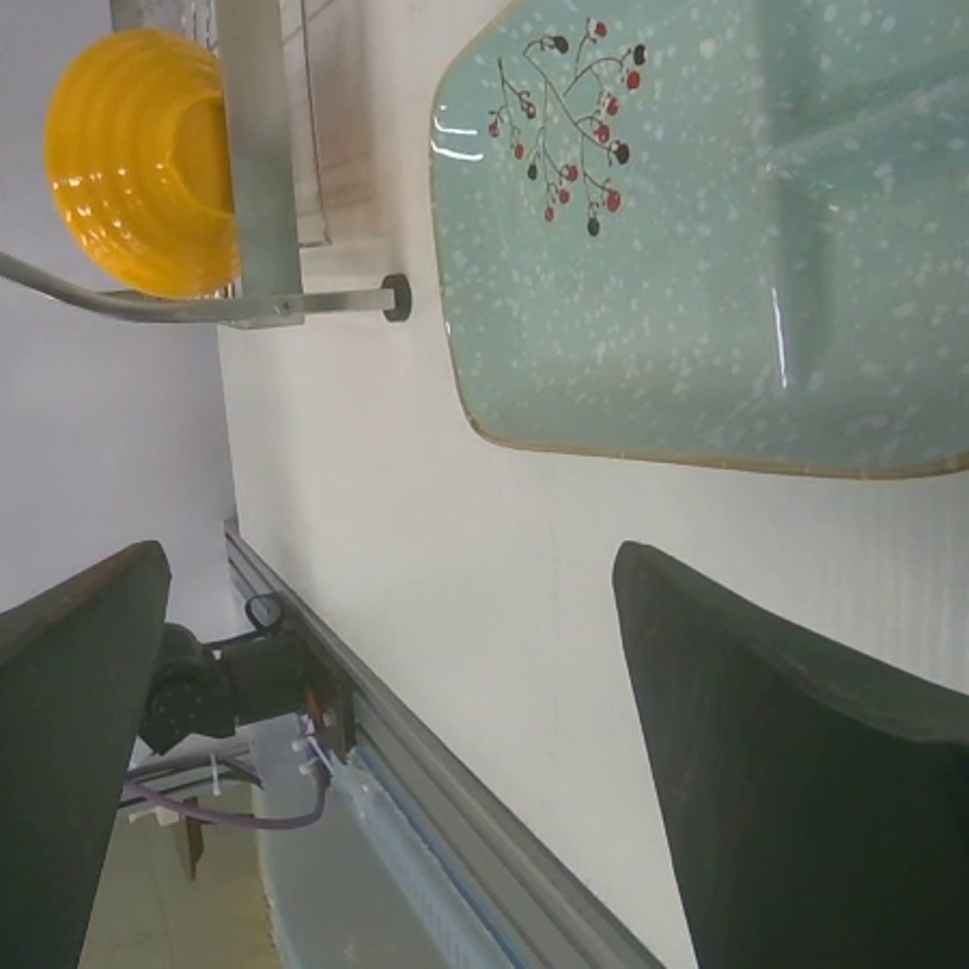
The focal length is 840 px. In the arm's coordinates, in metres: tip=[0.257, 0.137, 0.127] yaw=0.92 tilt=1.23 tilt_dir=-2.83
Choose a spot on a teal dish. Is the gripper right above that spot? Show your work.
Teal dish: at (756, 181)
Where the gripper would land: (852, 475)
Gap right in the image ≈ -0.029 m
Gap up in the image ≈ 0.065 m
Image right, in the arm's axes = (cos(yaw), sin(yaw)) = (cos(0.92), sin(0.92)) = (0.606, 0.796)
Image up, in the arm's axes = (-sin(yaw), cos(yaw)) = (-0.796, 0.606)
Move = gap right × image right + gap up × image up = -0.029 × (0.606, 0.796) + 0.065 × (-0.796, 0.606) = (-0.069, 0.016) m
Goal = tip + move = (0.257, 0.137) + (-0.069, 0.016) = (0.188, 0.153) m
Distance to move = √((-0.069)² + 0.016²) = 0.071 m
Lined up (within 0.02 m)? 0.071 ≥ 0.02, so no
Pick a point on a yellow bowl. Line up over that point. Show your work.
Yellow bowl: at (138, 171)
Where the gripper would land: (852, 475)
Gap right in the image ≈ -0.280 m
Gap up in the image ≈ 0.072 m
Image right, in the arm's axes = (cos(yaw), sin(yaw)) = (cos(0.92), sin(0.92)) = (0.606, 0.796)
Image up, in the arm's axes = (-sin(yaw), cos(yaw)) = (-0.796, 0.606)
Move = gap right × image right + gap up × image up = -0.280 × (0.606, 0.796) + 0.072 × (-0.796, 0.606) = (-0.227, -0.179) m
Goal = tip + move = (0.257, 0.137) + (-0.227, -0.179) = (0.030, -0.042) m
Distance to move = √((-0.227)² + (-0.179)²) = 0.289 m
Already lined up (within 0.02 m)? 0.289 ≥ 0.02, so no
